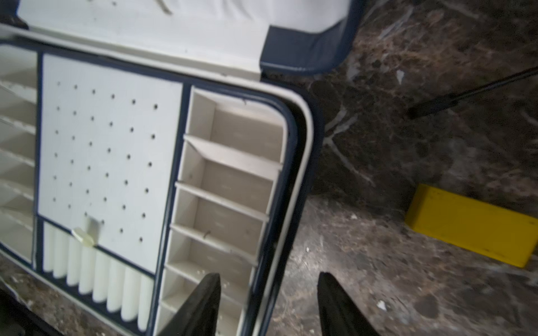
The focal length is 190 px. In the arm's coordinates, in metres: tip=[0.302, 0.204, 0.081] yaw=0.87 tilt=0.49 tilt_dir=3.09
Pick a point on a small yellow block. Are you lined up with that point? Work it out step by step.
Small yellow block: pixel (471, 223)
Spot straight below the gripper: (268, 279)
Error right in the picture: about 0.111 m
Error up in the picture: about 0.022 m
Picture right, in the arm's axes = (cos(yaw), sin(yaw)) = (cos(0.87), sin(0.87)) = (0.645, 0.764)
Picture up, in the arm's axes = (-sin(yaw), cos(yaw)) = (-0.764, 0.645)
Move = error right * picture right + error up * picture up = 0.111 * (0.645, 0.764) + 0.022 * (-0.764, 0.645) = (0.055, 0.099) m
Target = tip + move = (0.302, 0.204) + (0.055, 0.099) = (0.357, 0.303) m
Distance to move = sqrt(0.055^2 + 0.099^2) = 0.113 m
Lined up (within 0.02 m)? 0.113 >= 0.02, so no
